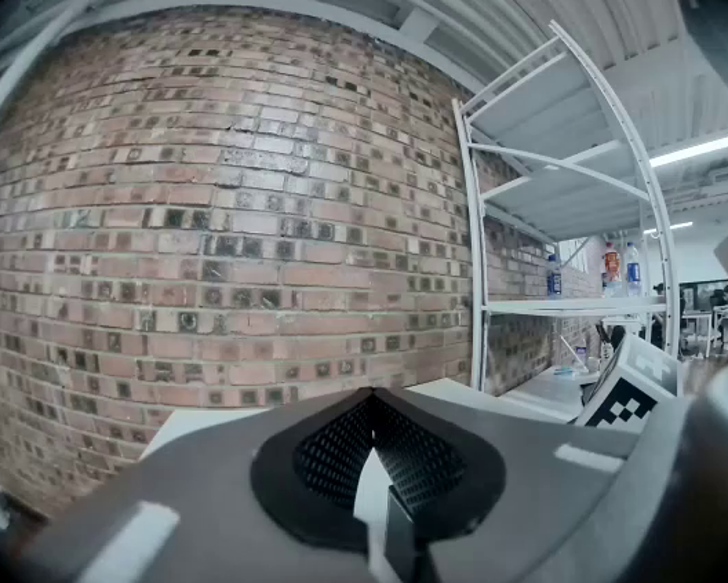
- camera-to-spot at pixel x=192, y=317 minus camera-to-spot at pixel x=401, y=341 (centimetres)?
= -21.4
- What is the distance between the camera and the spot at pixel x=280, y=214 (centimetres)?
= 49.8
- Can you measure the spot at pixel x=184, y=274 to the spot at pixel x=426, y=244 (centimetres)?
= 70.1
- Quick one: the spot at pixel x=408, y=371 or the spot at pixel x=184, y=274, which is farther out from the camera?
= spot at pixel x=408, y=371
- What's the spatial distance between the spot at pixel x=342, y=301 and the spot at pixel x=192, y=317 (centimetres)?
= 37.0
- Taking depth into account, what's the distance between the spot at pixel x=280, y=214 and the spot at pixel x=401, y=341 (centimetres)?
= 49.5
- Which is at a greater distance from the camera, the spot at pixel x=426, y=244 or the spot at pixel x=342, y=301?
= spot at pixel x=426, y=244
